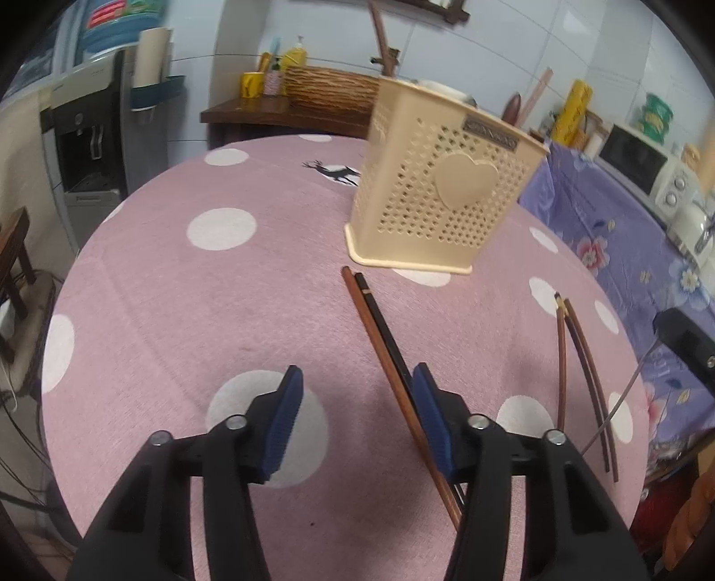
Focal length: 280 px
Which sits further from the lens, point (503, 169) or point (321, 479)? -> Point (503, 169) sits farther back.
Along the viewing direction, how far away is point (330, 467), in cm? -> It's about 12.7 cm away.
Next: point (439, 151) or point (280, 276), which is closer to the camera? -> Point (439, 151), by the look of it.
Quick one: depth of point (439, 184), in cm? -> Approximately 18.5 cm.
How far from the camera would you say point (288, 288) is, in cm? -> Depth: 20.3 cm.
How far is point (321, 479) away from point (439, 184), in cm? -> I'd say 20.7 cm.
